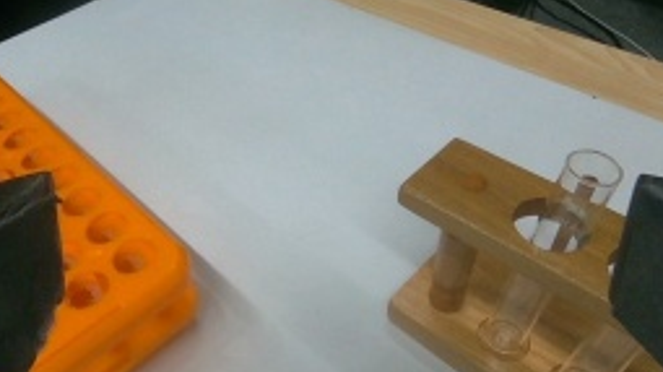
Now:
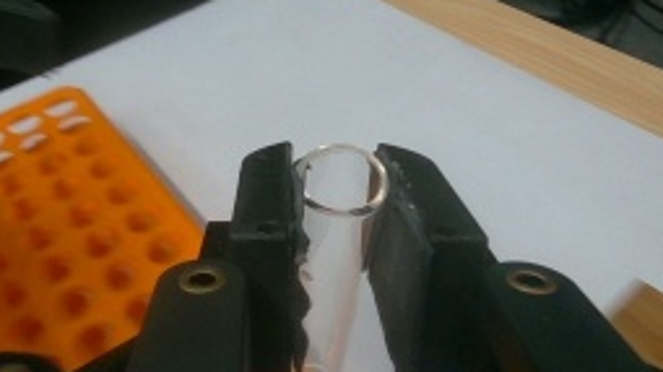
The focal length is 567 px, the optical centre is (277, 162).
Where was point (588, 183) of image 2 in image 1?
[455, 109]
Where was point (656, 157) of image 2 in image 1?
[512, 84]
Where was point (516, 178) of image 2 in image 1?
[392, 111]
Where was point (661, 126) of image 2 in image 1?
[523, 64]
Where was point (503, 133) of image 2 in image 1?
[381, 77]
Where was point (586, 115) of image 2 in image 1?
[454, 56]
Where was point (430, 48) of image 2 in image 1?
[319, 13]
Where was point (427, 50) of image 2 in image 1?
[316, 16]
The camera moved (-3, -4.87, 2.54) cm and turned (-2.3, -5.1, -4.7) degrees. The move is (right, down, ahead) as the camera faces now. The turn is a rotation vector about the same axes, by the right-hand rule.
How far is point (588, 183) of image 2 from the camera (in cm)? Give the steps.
Same point in image 1: (455, 109)
Lens distortion: small
With the camera's turn undone = (455, 109) rotated by (2.3, 5.1, 4.7) degrees = (518, 101)
Disparity in y = 101 − 183 = -82 px
Pixels from centre = 101 − 162 = -61 px
Depth = (focal length × move down − pixels from centre × move ahead) ÷ disparity = (567 × (-4.87) − (-61) × 2.54) ÷ (-82) = (-2761.29 − (-154.94)) ÷ (-82) = -2606.35 ÷ (-82) = 31.8 cm
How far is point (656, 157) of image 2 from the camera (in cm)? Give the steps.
Same point in image 1: (512, 84)
Lens distortion: small
With the camera's turn undone = (512, 84) rotated by (2.3, 5.1, 4.7) degrees = (582, 79)
Disparity in y = 79 − 157 = -78 px
Pixels from centre = 79 − 162 = -83 px
Depth = (focal length × move down − pixels from centre × move ahead) ÷ disparity = (567 × (-4.87) − (-83) × 2.54) ÷ (-78) = (-2761.29 − (-210.82)) ÷ (-78) = -2550.47 ÷ (-78) = 32.7 cm
